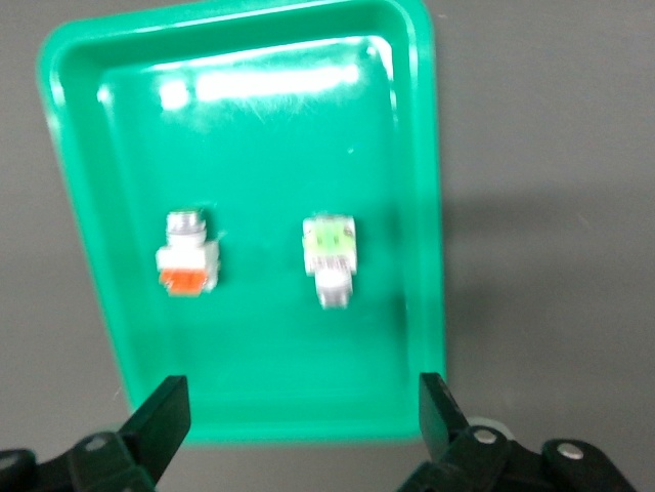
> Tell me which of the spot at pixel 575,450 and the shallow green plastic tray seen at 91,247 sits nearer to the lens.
spot at pixel 575,450
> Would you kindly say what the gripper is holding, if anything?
The gripper isn't holding anything.
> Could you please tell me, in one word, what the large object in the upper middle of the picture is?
Tray
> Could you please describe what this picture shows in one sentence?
A green plastic tray on a grey surface holds two small white parts, one with an orange section and one with a light green section, while black gripper fingers show at the bottom edge.
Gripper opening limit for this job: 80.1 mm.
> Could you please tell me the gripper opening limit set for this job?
The gripper opening limit is 80.1 mm.
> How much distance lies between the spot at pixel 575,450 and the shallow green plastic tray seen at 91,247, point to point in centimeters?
32
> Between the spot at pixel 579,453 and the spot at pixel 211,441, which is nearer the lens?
spot at pixel 579,453
